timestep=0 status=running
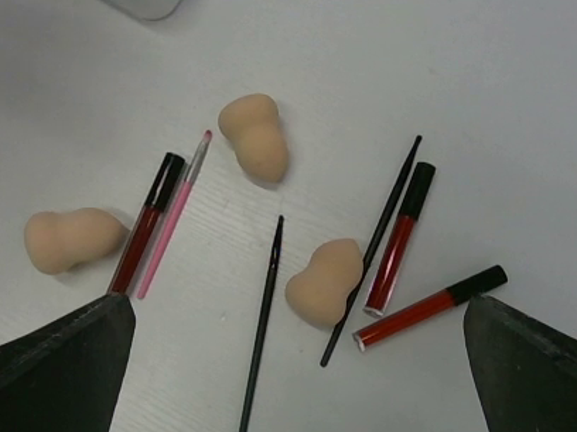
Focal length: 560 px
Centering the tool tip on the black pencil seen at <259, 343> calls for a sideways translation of 2 cm left.
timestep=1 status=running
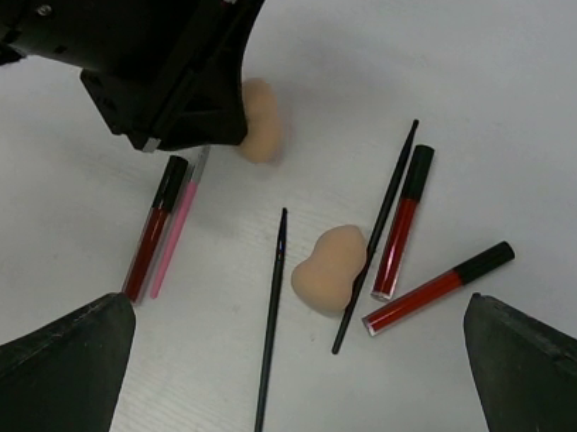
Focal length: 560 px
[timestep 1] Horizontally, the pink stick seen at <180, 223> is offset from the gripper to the left.
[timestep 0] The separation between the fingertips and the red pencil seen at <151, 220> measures 22 cm.
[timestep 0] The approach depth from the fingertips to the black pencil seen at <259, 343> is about 9 cm.
